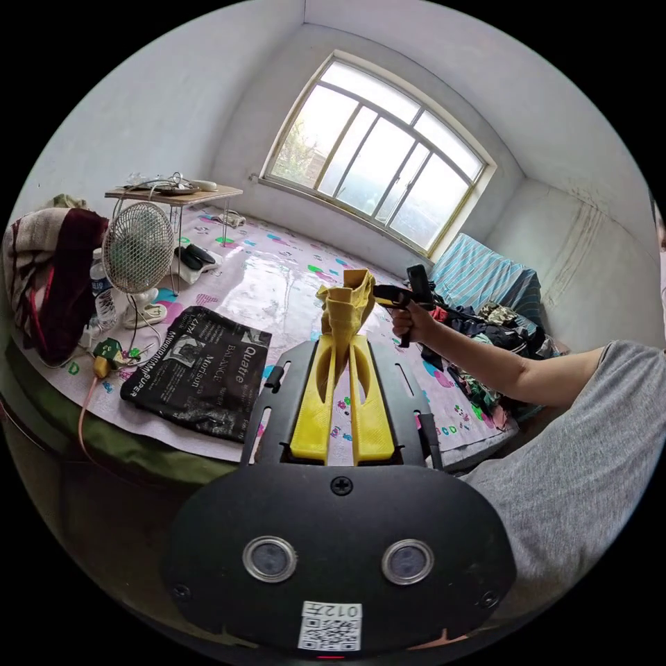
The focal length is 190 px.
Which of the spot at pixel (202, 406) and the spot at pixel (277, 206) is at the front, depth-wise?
the spot at pixel (202, 406)
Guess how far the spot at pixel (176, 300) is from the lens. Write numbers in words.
fifty-four centimetres
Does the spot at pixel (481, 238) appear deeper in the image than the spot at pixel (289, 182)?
yes
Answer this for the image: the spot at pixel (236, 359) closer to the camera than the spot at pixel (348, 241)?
yes
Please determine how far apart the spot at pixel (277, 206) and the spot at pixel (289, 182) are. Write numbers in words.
thirty-three centimetres
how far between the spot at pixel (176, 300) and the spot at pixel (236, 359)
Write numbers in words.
thirty-five centimetres
